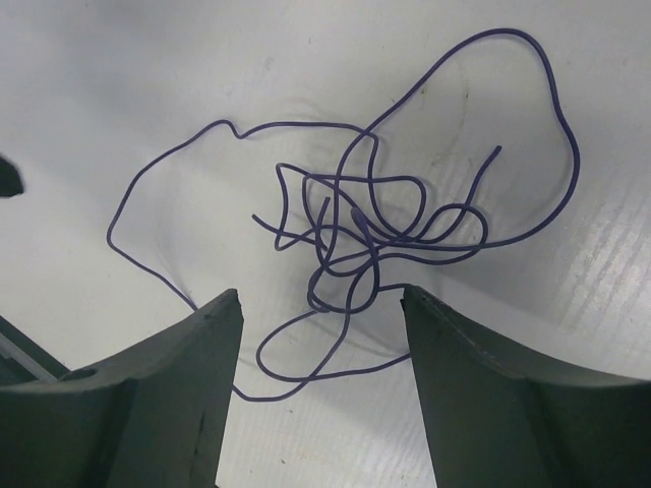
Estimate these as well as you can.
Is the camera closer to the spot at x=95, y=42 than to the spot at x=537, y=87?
no
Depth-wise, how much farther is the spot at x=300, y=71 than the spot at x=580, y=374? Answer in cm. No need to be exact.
11 cm
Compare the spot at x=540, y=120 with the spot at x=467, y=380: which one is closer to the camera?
the spot at x=467, y=380
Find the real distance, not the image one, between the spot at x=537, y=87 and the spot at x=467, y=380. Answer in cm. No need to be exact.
11 cm
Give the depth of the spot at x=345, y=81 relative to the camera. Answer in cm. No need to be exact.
17 cm
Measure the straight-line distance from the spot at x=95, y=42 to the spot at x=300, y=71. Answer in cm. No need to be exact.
15 cm
